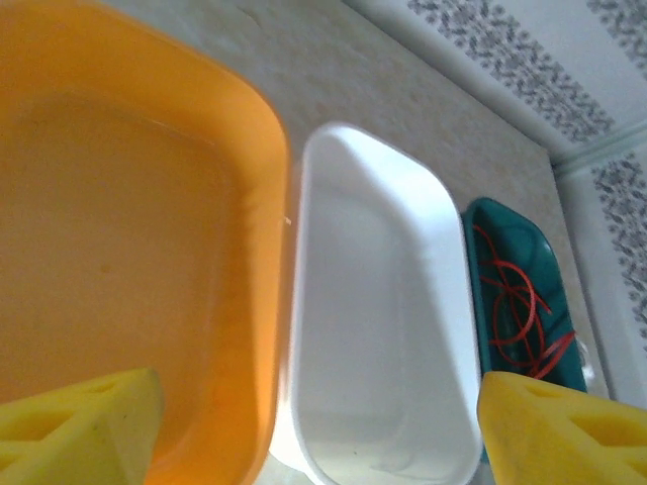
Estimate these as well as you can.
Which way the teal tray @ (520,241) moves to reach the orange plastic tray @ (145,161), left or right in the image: left.
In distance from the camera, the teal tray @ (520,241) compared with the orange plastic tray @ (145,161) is farther.
